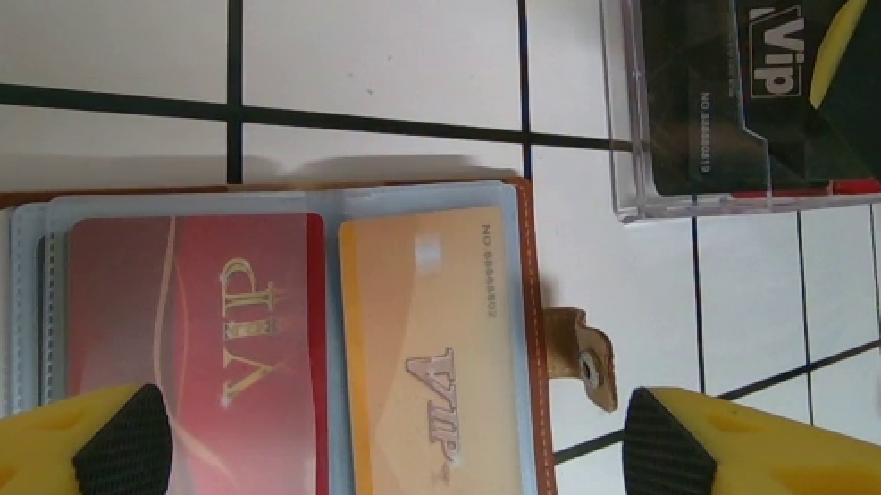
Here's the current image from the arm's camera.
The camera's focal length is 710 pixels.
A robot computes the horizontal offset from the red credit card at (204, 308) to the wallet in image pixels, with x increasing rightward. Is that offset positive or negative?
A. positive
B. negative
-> A
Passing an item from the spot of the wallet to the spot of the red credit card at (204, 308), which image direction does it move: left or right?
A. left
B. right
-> A
